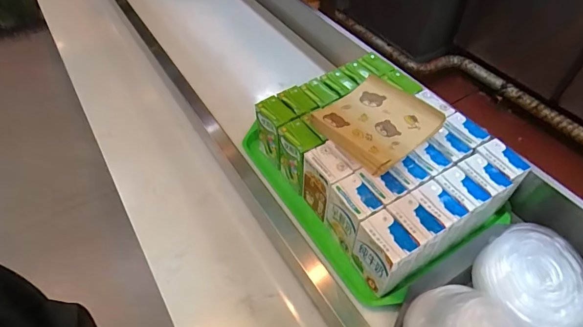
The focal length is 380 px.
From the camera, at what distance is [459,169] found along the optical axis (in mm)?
525

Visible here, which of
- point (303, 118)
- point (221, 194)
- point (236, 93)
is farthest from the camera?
point (236, 93)

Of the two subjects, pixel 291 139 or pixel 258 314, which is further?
pixel 258 314

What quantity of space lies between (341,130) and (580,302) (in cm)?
35.3

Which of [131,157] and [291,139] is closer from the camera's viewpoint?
[291,139]

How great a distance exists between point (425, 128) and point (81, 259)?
1825mm

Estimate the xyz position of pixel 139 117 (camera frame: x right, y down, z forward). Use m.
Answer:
(-0.429, -0.130, 1.065)

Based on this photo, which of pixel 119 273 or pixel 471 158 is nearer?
pixel 471 158

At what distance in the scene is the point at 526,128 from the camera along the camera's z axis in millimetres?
1828

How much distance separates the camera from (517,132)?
1822mm

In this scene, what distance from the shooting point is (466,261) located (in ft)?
1.680

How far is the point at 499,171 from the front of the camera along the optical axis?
520 mm

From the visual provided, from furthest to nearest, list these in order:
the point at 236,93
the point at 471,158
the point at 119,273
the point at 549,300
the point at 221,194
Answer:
the point at 119,273
the point at 236,93
the point at 221,194
the point at 471,158
the point at 549,300

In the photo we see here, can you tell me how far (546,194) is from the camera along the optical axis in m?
0.605

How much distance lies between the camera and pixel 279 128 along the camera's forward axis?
1.912 feet

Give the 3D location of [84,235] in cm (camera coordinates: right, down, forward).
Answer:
(-99.5, 35.0, 182.2)

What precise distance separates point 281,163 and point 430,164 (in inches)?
9.21

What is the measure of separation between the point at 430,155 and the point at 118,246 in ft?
5.434

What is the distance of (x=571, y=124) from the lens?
1.709 m

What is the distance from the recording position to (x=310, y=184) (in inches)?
22.84

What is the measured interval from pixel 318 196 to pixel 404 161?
13.7 cm

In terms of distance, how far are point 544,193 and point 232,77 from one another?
0.806m

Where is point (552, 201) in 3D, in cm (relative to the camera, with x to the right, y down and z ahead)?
(41.2, 6.0, 59.6)
